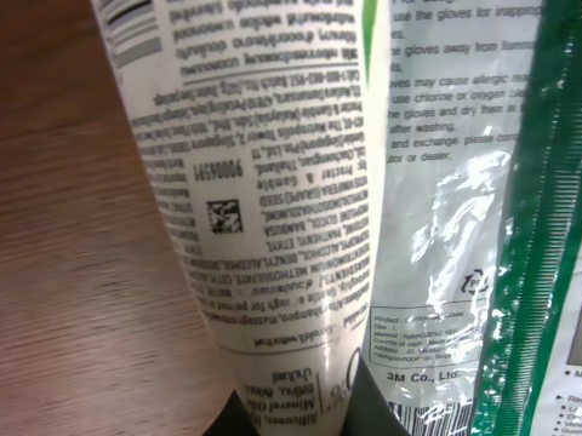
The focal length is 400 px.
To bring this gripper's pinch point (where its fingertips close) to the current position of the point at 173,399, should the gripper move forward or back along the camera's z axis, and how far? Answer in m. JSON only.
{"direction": "forward", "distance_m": 0.042}

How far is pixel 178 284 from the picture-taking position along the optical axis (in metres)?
0.120

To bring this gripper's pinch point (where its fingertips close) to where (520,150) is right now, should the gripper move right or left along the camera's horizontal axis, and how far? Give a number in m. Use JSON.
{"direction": "right", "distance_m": 0.058}

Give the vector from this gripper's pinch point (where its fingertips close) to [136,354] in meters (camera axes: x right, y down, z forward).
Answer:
(-0.054, 0.010, 0.034)

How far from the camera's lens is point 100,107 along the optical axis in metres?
0.099

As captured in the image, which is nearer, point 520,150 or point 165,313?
point 520,150

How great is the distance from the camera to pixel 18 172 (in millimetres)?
104

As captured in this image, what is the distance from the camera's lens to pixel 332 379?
0.062 metres

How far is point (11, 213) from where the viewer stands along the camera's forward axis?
0.356ft

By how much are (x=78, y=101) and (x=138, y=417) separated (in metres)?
0.107

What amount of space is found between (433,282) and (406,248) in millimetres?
14

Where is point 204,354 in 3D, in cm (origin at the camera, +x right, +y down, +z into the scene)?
(-2.8, 4.5, 13.0)

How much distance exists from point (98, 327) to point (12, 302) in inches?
0.98

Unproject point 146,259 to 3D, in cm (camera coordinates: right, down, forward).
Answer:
(-4.2, 1.2, 11.6)

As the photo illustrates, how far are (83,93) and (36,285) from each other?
58 millimetres

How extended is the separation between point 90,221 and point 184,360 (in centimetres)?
5.4

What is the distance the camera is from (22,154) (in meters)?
0.103

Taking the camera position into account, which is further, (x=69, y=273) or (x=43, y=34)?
(x=69, y=273)

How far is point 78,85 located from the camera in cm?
9.7

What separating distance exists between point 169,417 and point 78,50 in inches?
4.71

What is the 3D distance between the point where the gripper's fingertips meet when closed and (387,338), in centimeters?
3.4

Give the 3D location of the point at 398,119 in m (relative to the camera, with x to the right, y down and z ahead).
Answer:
(0.027, -0.025, 0.097)

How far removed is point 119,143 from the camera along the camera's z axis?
10.3 cm

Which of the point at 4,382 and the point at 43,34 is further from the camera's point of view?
the point at 4,382

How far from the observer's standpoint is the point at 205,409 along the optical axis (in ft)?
0.459
